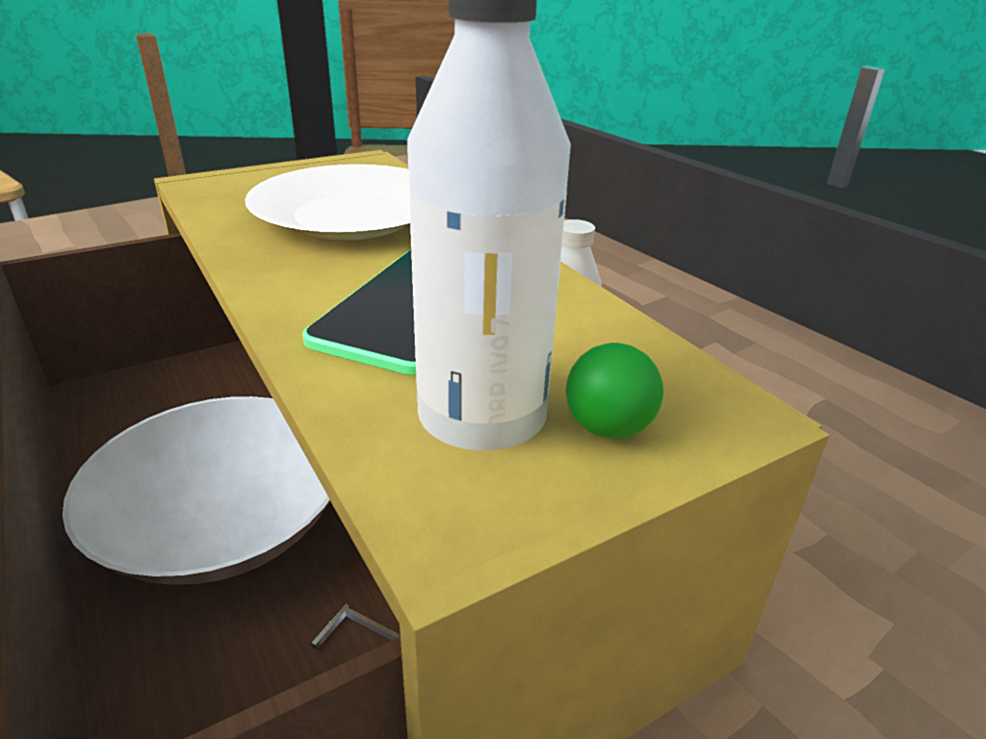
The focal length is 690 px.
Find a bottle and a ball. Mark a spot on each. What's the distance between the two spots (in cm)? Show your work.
Bottle: pixel (486, 231), depth ≈ 24.6 cm
Ball: pixel (614, 391), depth ≈ 28.5 cm
Difference across the image ≈ 7.9 cm
Depth difference = 28.5 − 24.6 = 3.9 cm
Straight-line distance = √(difference across the image² + depth difference²) = √(7.9² + 3.9²) = 8.8 cm
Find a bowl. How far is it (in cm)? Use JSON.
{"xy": [194, 494], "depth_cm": 49.1}
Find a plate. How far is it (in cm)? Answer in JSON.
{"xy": [336, 201], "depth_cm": 55.0}
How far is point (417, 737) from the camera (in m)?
0.263
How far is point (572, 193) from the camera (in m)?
1.005
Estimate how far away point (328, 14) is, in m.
3.457
